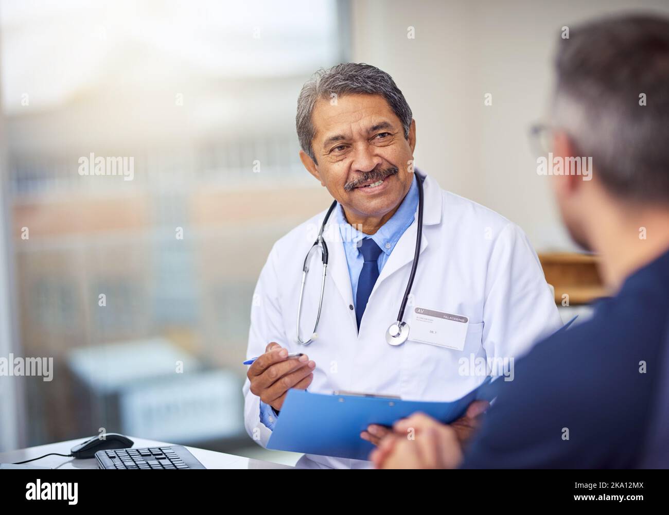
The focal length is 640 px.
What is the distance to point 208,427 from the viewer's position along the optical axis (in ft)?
9.64

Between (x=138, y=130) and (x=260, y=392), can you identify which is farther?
(x=138, y=130)

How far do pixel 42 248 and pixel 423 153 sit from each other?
1.69 metres

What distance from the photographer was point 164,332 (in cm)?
283

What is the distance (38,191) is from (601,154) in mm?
2397

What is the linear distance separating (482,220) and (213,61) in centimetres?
177

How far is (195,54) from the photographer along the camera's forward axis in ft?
9.07

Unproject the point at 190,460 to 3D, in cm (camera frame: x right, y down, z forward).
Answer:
(-28, 39, 124)

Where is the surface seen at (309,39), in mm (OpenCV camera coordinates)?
(-112, -980, 2889)

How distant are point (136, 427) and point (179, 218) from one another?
3.08 feet

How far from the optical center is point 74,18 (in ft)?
8.54

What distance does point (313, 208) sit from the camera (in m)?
2.93

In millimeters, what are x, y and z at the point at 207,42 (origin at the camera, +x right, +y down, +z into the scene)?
(-549, -928, 2768)

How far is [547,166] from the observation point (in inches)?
37.1

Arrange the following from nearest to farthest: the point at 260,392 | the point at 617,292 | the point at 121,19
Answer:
the point at 617,292, the point at 260,392, the point at 121,19

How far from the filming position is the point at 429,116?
2.92 meters

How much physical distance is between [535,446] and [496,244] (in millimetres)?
741

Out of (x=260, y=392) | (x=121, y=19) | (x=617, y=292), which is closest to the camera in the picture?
(x=617, y=292)

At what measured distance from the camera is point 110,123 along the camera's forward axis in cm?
267

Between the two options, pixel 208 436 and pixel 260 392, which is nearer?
pixel 260 392

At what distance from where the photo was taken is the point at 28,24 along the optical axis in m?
2.55

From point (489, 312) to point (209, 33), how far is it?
196cm

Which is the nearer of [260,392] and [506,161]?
[260,392]
